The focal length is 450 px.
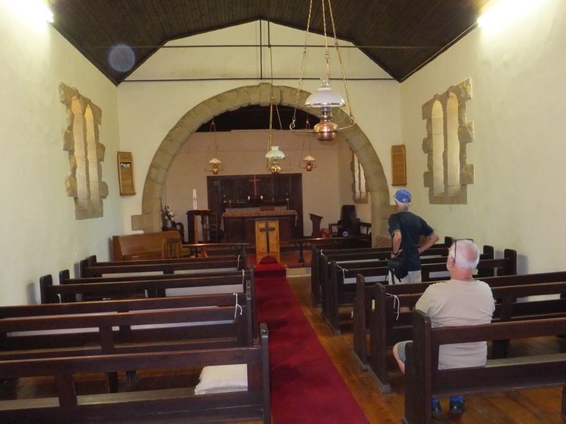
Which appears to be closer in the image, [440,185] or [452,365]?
[452,365]

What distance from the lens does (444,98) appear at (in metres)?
6.80

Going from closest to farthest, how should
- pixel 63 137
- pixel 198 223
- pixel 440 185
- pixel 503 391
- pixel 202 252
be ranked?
pixel 503 391
pixel 63 137
pixel 440 185
pixel 202 252
pixel 198 223

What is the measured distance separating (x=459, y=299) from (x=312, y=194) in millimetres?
13215

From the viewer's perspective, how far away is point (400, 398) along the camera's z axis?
3.20m

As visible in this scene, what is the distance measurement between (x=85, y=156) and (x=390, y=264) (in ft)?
15.1

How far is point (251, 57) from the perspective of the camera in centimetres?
819

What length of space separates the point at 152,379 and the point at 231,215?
28.4 feet

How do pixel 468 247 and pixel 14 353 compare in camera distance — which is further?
pixel 14 353

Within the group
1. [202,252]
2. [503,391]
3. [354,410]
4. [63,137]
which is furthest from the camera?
[202,252]

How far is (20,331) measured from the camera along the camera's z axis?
3157 mm

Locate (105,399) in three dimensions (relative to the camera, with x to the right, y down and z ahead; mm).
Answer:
(-861, 911, 2190)

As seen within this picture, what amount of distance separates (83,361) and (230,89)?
6735mm

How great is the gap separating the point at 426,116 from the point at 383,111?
129 centimetres

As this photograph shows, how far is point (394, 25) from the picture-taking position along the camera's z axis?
22.3ft

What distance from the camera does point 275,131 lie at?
15.2 meters

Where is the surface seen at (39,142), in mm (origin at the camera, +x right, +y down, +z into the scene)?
(-2597, -741, 4810)

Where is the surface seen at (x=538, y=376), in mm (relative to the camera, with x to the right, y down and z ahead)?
(1423, 918, 2513)

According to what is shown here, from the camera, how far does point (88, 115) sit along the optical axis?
6580 millimetres

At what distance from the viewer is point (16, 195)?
168 inches

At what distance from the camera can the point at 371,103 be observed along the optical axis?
28.0ft

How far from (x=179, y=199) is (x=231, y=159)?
223 centimetres

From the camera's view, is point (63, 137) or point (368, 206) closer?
point (63, 137)
